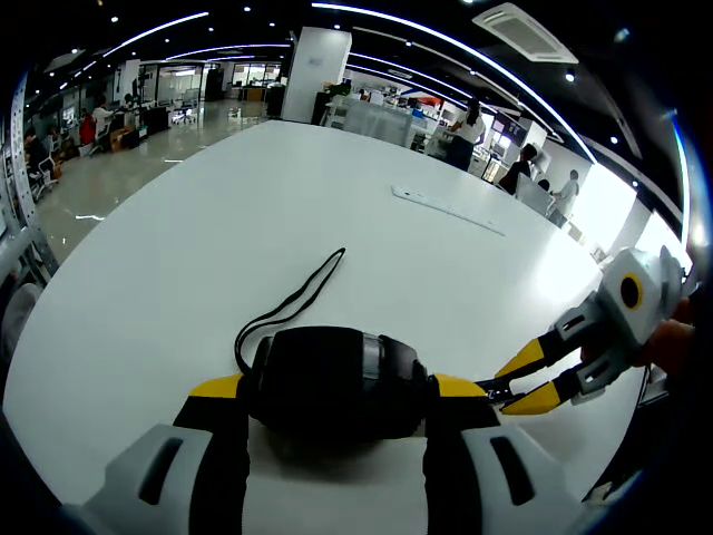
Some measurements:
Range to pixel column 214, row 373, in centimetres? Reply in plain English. Pixel column 214, row 373 sits 13.6cm from the camera.
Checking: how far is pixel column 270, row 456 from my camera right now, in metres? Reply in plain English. Pixel column 270, row 456 has a depth from the camera of 0.107m.
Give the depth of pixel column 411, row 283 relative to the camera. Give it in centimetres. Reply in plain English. Along the camera's viewing axis, pixel column 411, row 283 is 25.8cm out.
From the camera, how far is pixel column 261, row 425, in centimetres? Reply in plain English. The range from the camera to pixel column 261, row 425 is 12.1cm.
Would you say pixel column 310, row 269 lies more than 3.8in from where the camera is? yes
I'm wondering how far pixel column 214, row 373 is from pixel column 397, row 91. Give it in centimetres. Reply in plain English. The distance of pixel column 397, row 91 from pixel column 214, row 373 is about 695.1cm.
